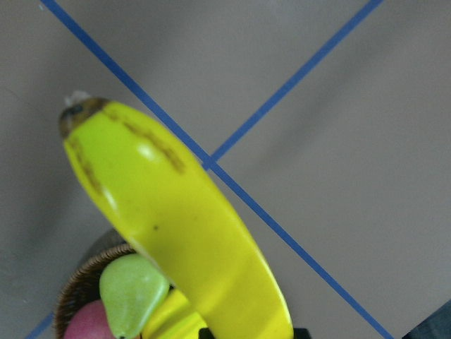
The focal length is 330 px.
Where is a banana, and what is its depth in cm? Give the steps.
Pixel: (143, 178)
Edges: (142, 254), (218, 190)
Span in the image = √((218 - 142)² + (254 - 190)²) = 99 px
Actual span ≈ 3.8 cm
Depth = focal length × actual span / span in the image = 330 × 3.8 / 99 = 12.7 cm
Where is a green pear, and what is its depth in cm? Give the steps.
Pixel: (134, 286)
Edges: (101, 276), (151, 313)
Span in the image = √((151 - 101)² + (313 - 276)²) = 62 px
Actual span ≈ 6.6 cm
Depth = focal length × actual span / span in the image = 330 × 6.6 / 62 = 35.1 cm
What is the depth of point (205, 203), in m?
0.124
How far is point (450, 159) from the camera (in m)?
0.421
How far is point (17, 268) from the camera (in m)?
0.395
